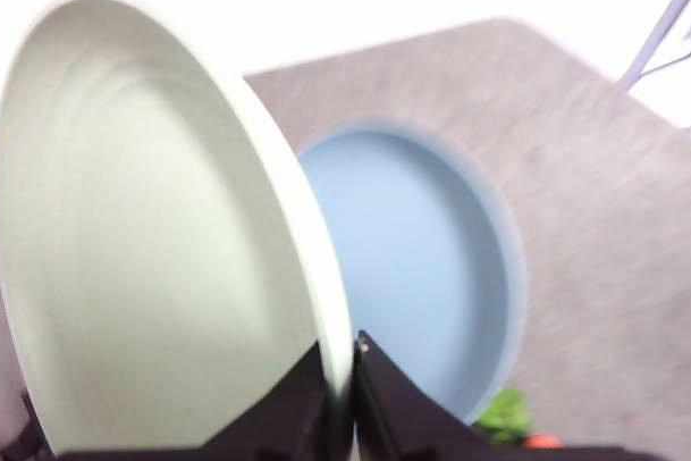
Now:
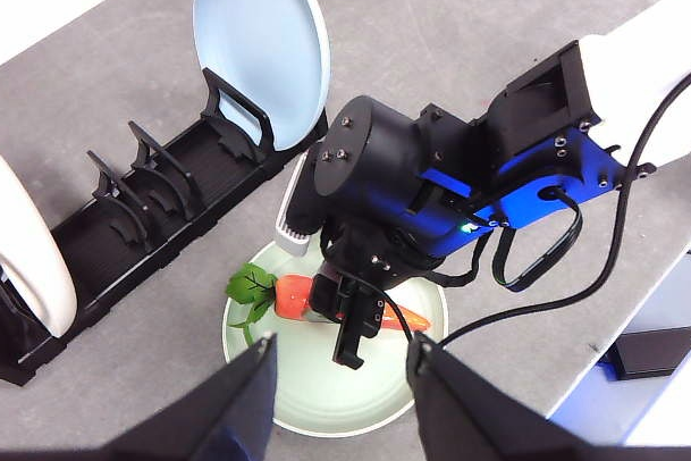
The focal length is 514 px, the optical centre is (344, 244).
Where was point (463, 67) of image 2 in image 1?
[593, 349]
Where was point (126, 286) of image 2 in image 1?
out of view
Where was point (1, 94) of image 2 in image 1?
out of view
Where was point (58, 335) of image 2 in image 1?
out of view
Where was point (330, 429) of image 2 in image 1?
out of view
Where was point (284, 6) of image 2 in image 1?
[431, 247]
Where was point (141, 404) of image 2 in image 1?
out of view
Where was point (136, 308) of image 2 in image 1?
out of view
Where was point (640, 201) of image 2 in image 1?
out of view
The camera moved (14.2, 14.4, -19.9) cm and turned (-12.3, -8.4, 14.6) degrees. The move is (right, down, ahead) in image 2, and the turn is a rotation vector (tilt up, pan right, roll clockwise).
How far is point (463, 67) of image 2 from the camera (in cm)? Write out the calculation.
In image 1: (593, 349)
Lens distortion: small
Without the rotation = (593, 349) rotated by (12.3, 8.4, -14.6) degrees = (697, 161)
Disparity in x = 697 − 463 = 234 px
Pixels from centre = 697 − 344 = 353 px
Depth = (focal length × move right − pixels from centre × move ahead) ÷ disparity = (514 × 14.2 − 353 × (-19.9)) ÷ 234 = (7298.8 − (-7024.7)) ÷ 234 = 14323.5 ÷ 234 = 61.2 cm
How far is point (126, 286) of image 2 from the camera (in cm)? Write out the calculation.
In image 1: out of view, so can't triangulate
Estimated depth ≈ 50.6 cm
